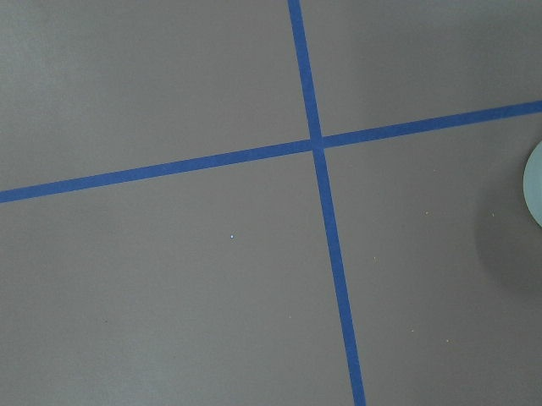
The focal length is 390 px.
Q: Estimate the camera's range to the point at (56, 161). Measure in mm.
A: about 344 millimetres
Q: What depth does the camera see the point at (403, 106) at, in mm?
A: about 339 millimetres
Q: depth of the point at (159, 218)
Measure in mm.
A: about 346 millimetres
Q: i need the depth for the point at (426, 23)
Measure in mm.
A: about 336 millimetres
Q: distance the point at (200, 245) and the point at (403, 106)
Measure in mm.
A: about 214 millimetres
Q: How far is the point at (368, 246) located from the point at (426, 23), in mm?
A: about 198 millimetres
